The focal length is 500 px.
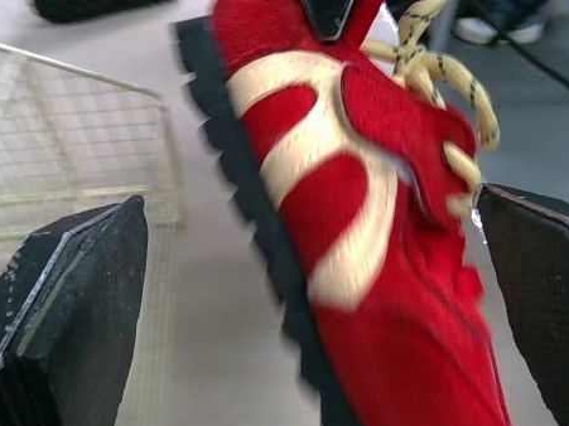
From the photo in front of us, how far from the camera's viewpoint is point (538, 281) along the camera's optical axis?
0.270 ft

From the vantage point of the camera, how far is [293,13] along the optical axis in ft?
0.465

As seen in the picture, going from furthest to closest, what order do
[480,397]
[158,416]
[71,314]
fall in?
[158,416], [480,397], [71,314]

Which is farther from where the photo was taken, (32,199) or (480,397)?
(32,199)

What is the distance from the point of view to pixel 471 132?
0.138 metres

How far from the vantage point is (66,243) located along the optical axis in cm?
7.1

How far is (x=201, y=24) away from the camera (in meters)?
0.141

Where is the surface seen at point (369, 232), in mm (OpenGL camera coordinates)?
(20, -4, -121)

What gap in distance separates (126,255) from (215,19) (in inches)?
3.27

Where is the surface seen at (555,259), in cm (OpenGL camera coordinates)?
(4.1, -0.7, -7.7)

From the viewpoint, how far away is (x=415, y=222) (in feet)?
0.432

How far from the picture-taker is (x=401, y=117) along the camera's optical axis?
0.132 metres

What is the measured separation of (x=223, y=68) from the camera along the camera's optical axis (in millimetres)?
136

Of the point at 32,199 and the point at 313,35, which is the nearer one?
the point at 313,35

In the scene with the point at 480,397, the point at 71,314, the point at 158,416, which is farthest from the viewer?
the point at 158,416

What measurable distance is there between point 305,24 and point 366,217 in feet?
0.200

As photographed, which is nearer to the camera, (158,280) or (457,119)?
(457,119)

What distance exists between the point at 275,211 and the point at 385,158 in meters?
0.032

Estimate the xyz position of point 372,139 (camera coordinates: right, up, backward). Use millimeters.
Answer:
(23, 19, -126)

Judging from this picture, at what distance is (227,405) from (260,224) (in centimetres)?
16.3

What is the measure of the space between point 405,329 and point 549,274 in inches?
1.58

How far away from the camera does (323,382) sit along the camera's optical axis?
12.2cm

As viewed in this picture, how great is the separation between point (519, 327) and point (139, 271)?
0.071 metres
